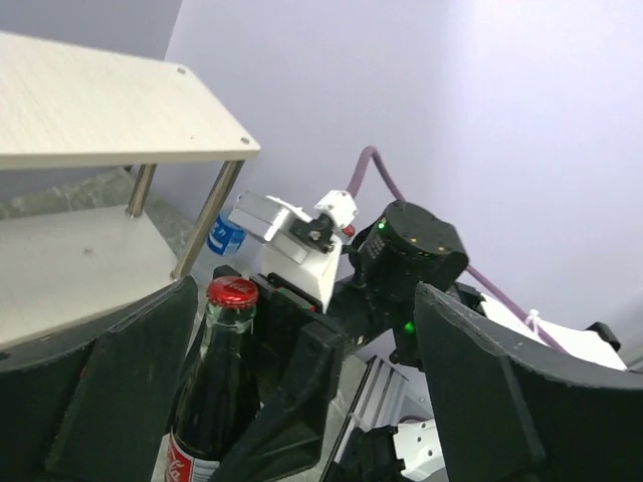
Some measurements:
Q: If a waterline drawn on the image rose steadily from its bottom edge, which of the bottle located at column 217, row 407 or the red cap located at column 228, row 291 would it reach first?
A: the bottle
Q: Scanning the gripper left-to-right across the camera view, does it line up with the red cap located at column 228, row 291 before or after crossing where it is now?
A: before
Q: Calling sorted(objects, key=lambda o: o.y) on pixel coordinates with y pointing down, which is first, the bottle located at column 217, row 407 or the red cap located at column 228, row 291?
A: the red cap
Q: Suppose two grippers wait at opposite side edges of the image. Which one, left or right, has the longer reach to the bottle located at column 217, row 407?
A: right
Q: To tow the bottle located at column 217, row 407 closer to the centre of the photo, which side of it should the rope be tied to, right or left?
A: right
